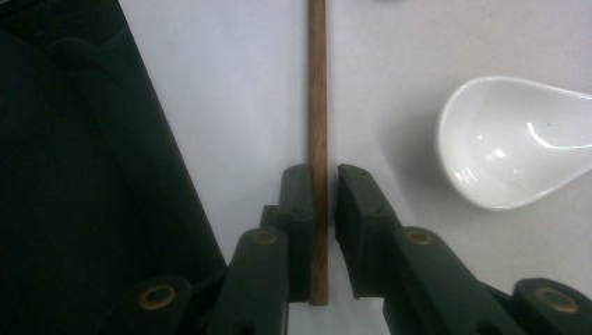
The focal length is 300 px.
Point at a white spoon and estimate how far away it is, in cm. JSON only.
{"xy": [514, 136], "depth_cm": 9.8}
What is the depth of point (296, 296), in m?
0.07
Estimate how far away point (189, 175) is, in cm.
11.5
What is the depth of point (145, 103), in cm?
17.5
